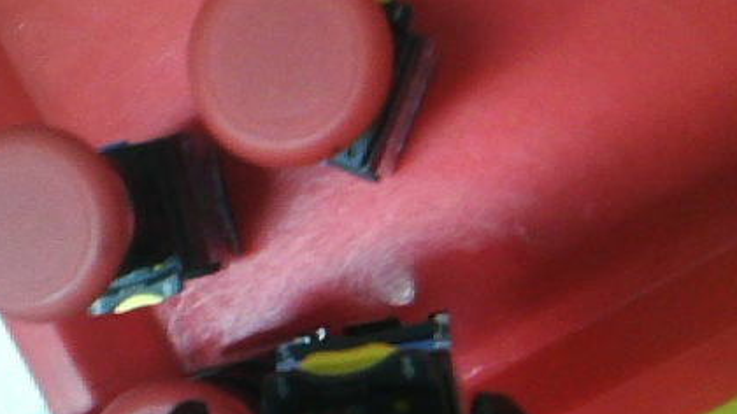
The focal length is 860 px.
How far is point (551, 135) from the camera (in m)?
0.220
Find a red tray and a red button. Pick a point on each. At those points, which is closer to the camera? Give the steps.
Red tray: at (646, 193), depth: about 21.5 cm
Red button: at (292, 49), depth: about 15.7 cm
Comparison: 15.7 < 21.5
Closer: red button
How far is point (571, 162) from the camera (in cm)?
21.9
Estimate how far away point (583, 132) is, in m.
0.218
